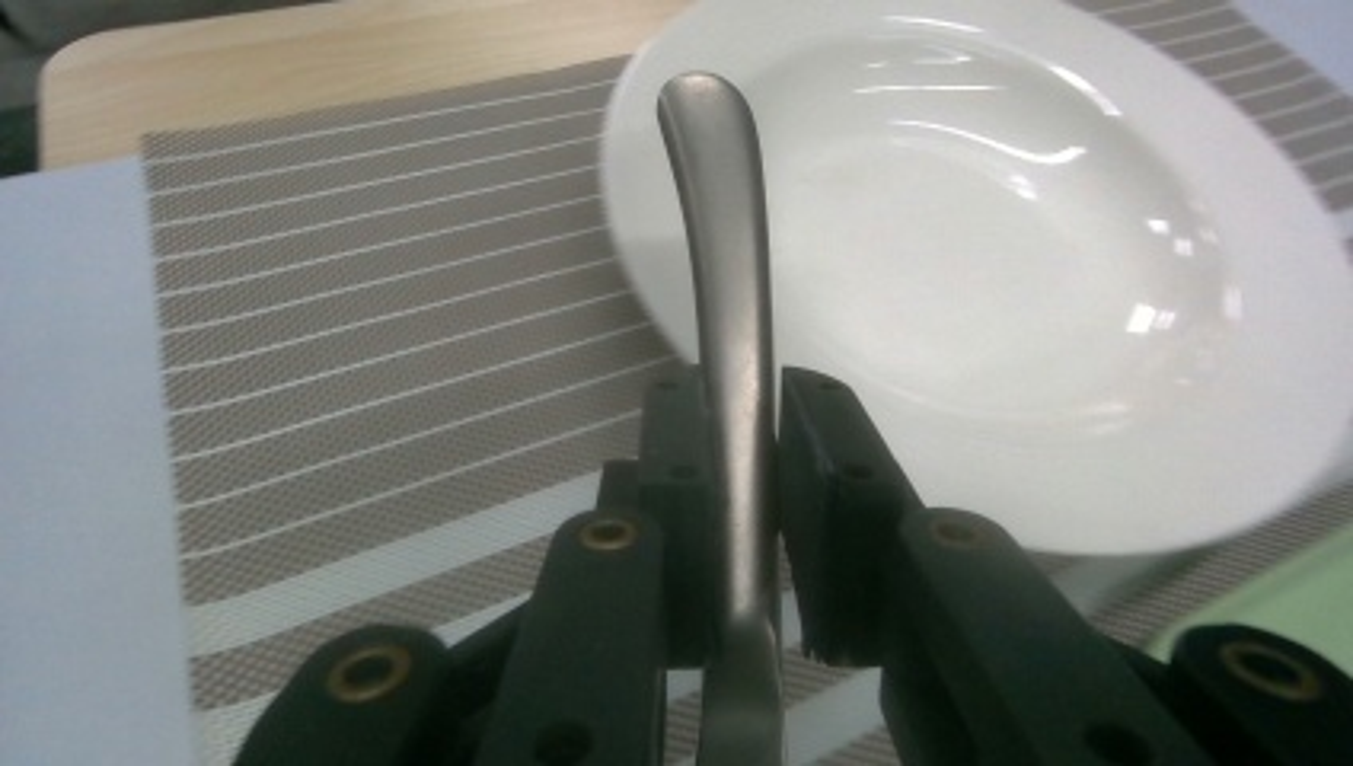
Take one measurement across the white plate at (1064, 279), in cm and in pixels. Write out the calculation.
Physical size ≈ 20.3 cm
Edges: (655, 42), (1332, 452)
Size in the image = sqrt((1332 - 655)^2 + (452 - 42)^2) = 791 px
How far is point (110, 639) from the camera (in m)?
0.145
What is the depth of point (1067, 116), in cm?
23.3
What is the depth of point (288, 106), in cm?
25.2
